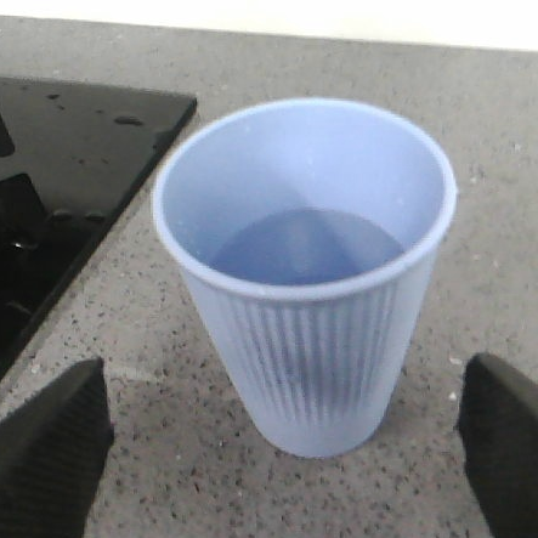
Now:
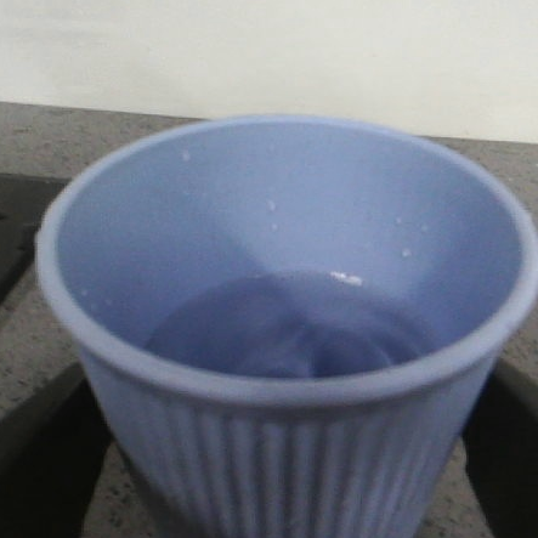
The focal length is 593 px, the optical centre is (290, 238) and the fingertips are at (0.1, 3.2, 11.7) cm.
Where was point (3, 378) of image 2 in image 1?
[143, 235]
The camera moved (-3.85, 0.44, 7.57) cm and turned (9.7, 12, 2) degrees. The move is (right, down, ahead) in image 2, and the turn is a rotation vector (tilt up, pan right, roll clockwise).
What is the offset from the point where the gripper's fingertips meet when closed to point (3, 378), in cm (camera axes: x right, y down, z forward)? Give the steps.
Same point in image 1: (143, 235)
Lens distortion: small, but the shift is too small to rely on once the turn is undone
Depth by eye ≈ 21.1 cm
Right of the camera = (x − centre x) × depth ÷ focal length = (3 − 290) × 21.1 ÷ 593 = -10.2 cm
Down from the camera = (y − centre y) × depth ÷ focal length = (378 − 238) × 21.1 ÷ 593 = 5.0 cm
Offset = (right, down, depth) − fingertips = (-10.2, 5.0, 21.1) − (0.1, 3.2, 11.7) = (-10.3, 1.8, 9.4) cm
Would closing now pinch that exact spot? no
